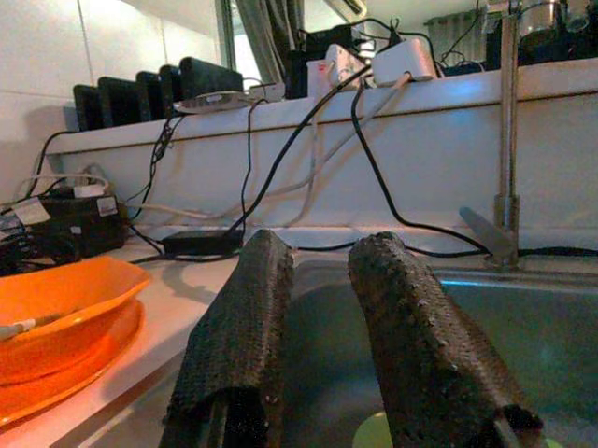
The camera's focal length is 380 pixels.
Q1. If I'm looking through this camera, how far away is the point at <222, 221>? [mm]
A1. 659 millimetres

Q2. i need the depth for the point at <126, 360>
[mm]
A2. 325 millimetres

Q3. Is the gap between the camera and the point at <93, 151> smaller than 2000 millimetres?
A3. yes

